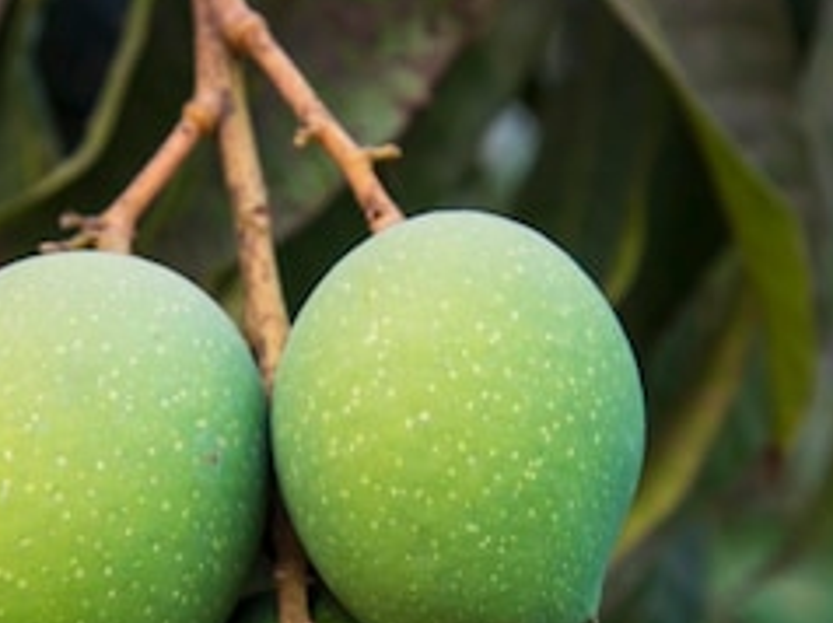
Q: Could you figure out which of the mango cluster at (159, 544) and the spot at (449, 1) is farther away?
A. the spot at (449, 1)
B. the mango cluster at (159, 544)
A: A
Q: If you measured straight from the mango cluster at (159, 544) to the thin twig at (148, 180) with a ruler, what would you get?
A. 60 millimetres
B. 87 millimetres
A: B
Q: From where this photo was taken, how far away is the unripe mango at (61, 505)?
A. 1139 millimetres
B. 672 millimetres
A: B
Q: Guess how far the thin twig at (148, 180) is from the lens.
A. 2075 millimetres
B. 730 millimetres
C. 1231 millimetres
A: B
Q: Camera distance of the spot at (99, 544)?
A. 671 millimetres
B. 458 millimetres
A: A
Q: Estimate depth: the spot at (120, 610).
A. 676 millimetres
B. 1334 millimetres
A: A
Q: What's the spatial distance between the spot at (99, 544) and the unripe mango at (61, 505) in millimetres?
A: 9 millimetres
